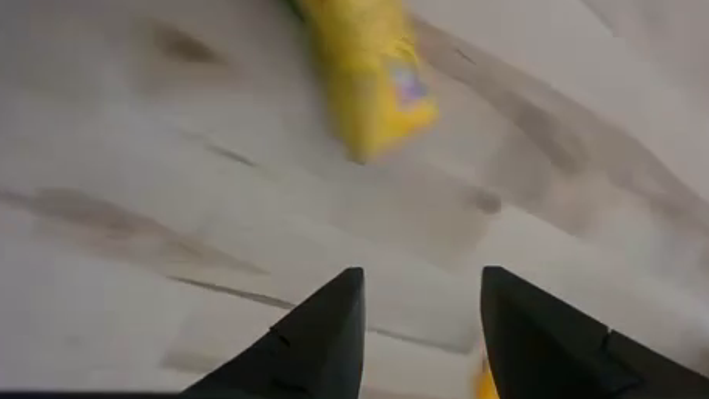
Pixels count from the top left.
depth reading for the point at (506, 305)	8.8cm
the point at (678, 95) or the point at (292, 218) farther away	the point at (678, 95)
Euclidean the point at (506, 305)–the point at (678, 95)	21.7cm
